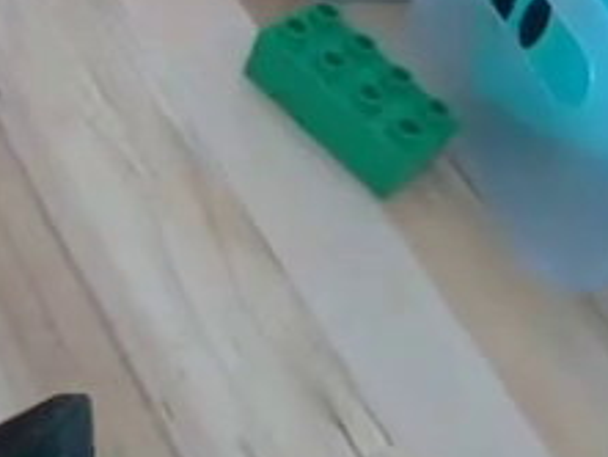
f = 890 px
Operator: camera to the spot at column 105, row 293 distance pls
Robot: 23.2 cm
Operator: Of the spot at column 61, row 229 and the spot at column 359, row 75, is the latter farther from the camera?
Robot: yes
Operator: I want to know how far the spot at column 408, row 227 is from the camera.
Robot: 28.3 cm
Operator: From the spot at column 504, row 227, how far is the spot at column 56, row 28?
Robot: 15.6 cm
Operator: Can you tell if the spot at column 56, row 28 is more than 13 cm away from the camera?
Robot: yes
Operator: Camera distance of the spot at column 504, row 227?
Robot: 29.7 cm
